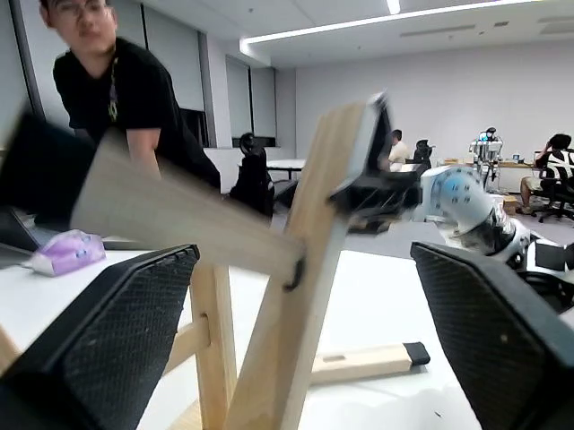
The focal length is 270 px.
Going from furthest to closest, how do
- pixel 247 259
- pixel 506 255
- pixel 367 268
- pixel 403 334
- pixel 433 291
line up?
1. pixel 367 268
2. pixel 403 334
3. pixel 506 255
4. pixel 247 259
5. pixel 433 291

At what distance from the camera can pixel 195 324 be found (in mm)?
238

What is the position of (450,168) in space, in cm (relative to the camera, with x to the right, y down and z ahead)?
(16.5, -6.9, 29.3)

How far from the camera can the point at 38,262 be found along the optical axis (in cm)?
63.5

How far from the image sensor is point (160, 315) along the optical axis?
0.075 m

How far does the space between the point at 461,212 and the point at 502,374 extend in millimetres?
281

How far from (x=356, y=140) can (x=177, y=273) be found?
0.510 ft

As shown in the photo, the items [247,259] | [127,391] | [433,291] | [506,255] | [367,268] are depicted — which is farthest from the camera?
[367,268]

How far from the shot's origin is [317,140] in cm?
22.2

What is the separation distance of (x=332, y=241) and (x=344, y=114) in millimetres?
98

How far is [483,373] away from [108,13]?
1232 mm

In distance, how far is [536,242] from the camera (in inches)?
12.34

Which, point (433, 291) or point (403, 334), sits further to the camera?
point (403, 334)

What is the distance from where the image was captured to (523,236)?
30.9cm

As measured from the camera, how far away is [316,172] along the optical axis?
0.693ft

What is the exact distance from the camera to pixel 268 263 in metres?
0.175

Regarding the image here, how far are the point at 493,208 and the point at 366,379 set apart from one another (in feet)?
0.834

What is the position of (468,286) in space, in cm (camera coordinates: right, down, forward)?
(4.2, 1.3, 6.7)

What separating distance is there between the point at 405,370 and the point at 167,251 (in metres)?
0.371

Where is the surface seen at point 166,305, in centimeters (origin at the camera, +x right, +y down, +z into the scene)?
(-3.7, 2.1, 7.8)

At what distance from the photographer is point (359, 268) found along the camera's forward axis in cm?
65.8

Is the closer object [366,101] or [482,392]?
[482,392]

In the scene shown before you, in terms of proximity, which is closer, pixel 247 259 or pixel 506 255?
pixel 247 259
